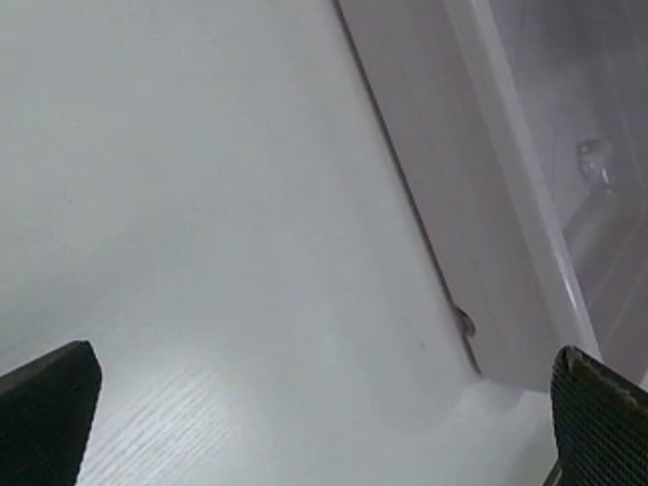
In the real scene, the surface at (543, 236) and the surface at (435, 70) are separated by 11.9 cm, point to point.
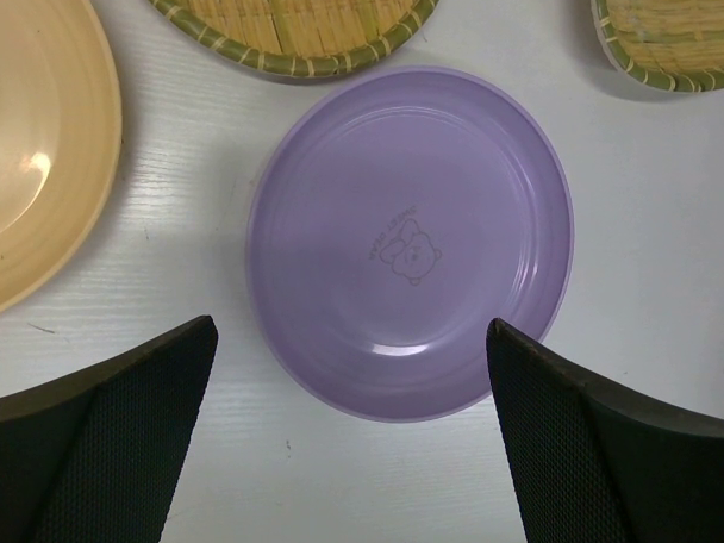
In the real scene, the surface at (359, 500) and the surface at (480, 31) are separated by 30.1 cm, point to point.
